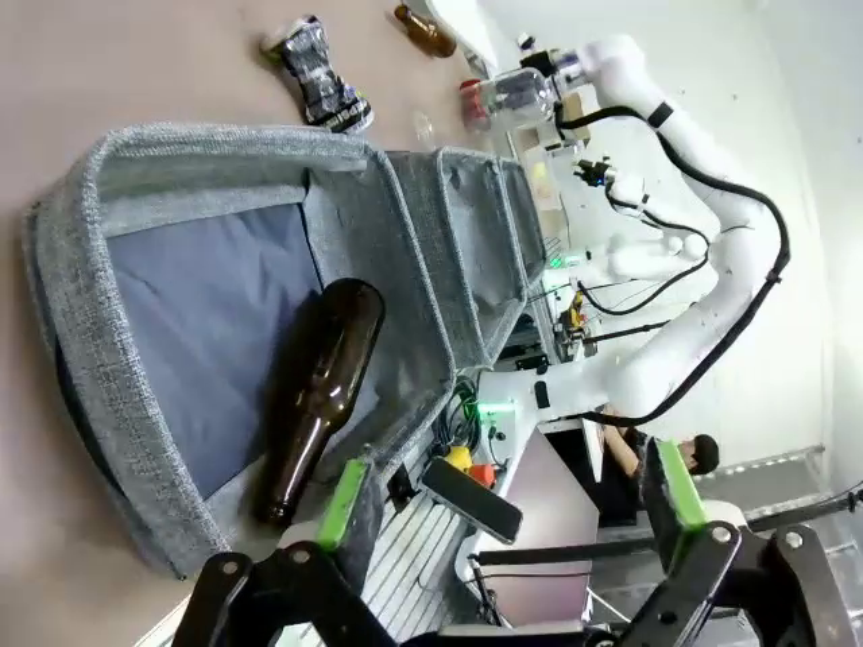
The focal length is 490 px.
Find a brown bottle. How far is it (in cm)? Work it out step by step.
Pixel: (348, 313)
Opposite edges: (293, 392), (348, 417)
Size in the image = √((348 − 293)² + (417 − 392)²) = 60 px
Actual size ≈ 4.3 cm
Depth = focal length × actual size ÷ size in the image = 490 × 4.3 ÷ 60 = 35.1 cm
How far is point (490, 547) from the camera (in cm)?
82.3
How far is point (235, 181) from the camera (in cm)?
30.9
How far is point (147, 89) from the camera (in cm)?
26.5
